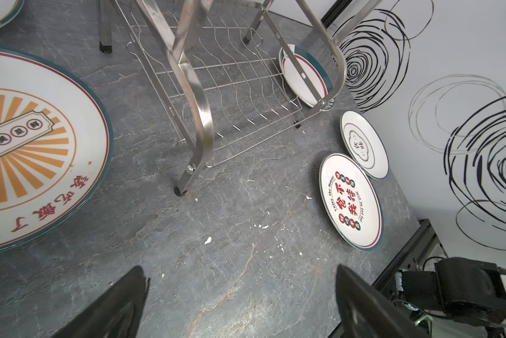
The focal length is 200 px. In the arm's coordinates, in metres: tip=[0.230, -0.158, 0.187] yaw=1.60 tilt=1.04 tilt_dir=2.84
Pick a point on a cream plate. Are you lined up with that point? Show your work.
Cream plate: pixel (348, 194)
Going straight down, the gripper lands at: (161, 276)
Error right in the image ≈ 0.380 m
Error up in the image ≈ 0.152 m
Image right, in the arm's axes = (cos(yaw), sin(yaw)) = (cos(1.60), sin(1.60)) = (-0.029, 1.000)
Image up, in the arm's axes = (-sin(yaw), cos(yaw)) = (-1.000, -0.029)
Move = error right × image right + error up × image up = 0.380 × (-0.029, 1.000) + 0.152 × (-1.000, -0.029) = (-0.163, 0.376) m
New position = tip + move = (0.230, -0.158) + (-0.163, 0.376) = (0.067, 0.218) m
Length of the move = √((-0.163)² + 0.376²) = 0.410 m
Lined up (within 0.02 m)? 0.410 ≥ 0.02, so no
